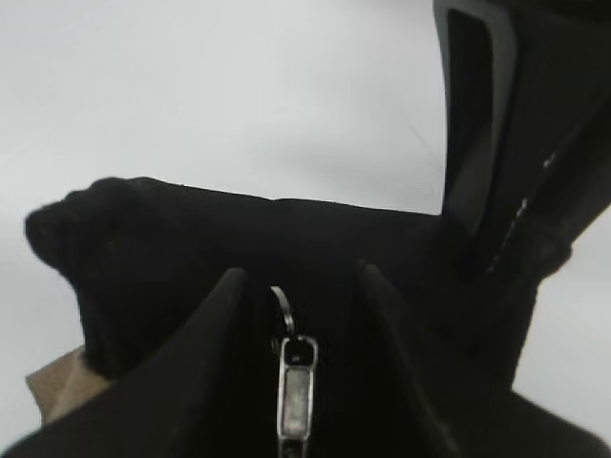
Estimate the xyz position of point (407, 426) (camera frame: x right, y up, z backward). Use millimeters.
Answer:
(15, -32, -70)

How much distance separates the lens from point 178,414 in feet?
0.207

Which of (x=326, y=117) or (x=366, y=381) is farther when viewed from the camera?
(x=326, y=117)

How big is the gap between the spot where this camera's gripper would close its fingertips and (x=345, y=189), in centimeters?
20.5

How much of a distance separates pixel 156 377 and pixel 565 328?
0.348 meters

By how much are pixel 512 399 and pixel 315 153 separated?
26.1 cm

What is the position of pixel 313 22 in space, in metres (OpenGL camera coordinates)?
(0.004, 0.132, -0.328)

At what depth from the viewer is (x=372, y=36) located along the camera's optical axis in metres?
0.335

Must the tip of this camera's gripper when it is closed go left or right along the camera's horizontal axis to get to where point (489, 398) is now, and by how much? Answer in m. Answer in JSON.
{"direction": "right", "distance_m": 0.027}

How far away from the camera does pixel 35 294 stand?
279mm

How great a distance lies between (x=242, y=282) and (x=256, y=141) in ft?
0.699

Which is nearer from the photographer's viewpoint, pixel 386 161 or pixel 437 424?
pixel 437 424

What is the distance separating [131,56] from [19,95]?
7.0cm

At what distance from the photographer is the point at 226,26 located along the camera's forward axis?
31.5 centimetres

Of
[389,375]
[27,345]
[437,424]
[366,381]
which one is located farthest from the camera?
[27,345]

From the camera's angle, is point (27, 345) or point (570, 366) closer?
point (27, 345)

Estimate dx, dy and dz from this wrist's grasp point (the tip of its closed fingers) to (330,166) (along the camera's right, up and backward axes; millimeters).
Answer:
(17, 56, -199)

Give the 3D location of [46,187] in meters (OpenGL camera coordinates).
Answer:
(-0.158, 0.015, -0.285)

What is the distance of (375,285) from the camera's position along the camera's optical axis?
0.106 metres

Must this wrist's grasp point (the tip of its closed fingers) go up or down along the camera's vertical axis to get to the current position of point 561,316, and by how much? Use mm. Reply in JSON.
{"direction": "down", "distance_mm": 51}

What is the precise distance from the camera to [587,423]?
340mm

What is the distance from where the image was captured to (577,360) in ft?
1.127

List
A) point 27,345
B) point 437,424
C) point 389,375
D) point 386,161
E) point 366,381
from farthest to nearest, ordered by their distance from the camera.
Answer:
point 386,161 > point 27,345 > point 366,381 > point 389,375 > point 437,424

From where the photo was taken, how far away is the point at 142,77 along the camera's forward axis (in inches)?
11.83

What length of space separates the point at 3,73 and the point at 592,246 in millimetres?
416

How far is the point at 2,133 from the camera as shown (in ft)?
0.924

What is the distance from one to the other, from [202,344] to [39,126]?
0.852ft
